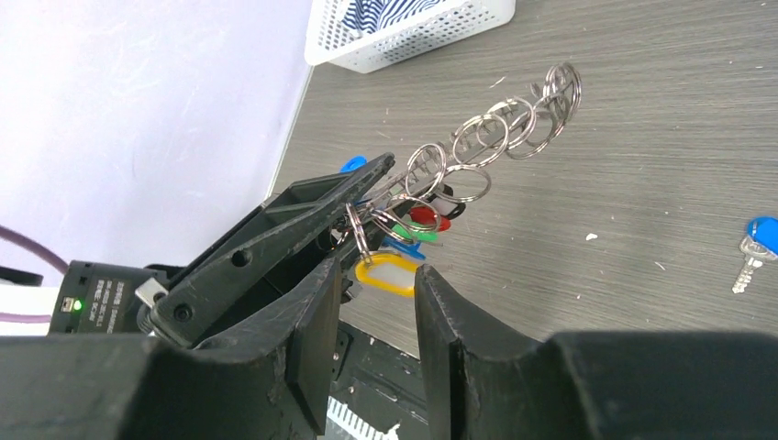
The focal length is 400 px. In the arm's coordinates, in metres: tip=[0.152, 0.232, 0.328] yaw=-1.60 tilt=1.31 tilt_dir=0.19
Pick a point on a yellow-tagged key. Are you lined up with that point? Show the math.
Yellow-tagged key: at (390, 274)
Spot straight below the gripper: (585, 332)
Gap right in the image ≈ -0.015 m
Gap up in the image ≈ 0.007 m
Image right, in the arm's axes = (cos(yaw), sin(yaw)) = (cos(-1.60), sin(-1.60)) = (-0.029, -1.000)
Image up, in the arm's axes = (-sin(yaw), cos(yaw)) = (1.000, -0.029)
Move = gap right * image right + gap up * image up = -0.015 * (-0.029, -1.000) + 0.007 * (1.000, -0.029) = (0.007, 0.015) m
New position = tip + move = (0.152, 0.232) + (0.007, 0.015) = (0.159, 0.247) m
Distance to move = sqrt(0.007^2 + 0.015^2) = 0.017 m
Lined up (within 0.02 m)? 0.017 < 0.02, so yes
